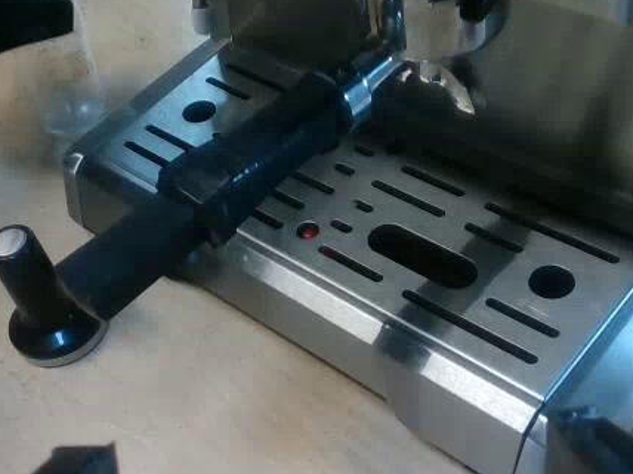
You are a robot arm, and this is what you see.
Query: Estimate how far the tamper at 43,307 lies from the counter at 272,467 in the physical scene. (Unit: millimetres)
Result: roughly 144 mm
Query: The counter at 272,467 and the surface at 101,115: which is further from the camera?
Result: the surface at 101,115
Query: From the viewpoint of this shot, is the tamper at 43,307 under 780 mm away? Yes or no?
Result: yes
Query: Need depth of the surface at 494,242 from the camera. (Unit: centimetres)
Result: roughly 40.5 cm
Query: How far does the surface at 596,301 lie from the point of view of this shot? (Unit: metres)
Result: roughly 0.373 m
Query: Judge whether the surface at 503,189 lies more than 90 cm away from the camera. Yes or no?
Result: no
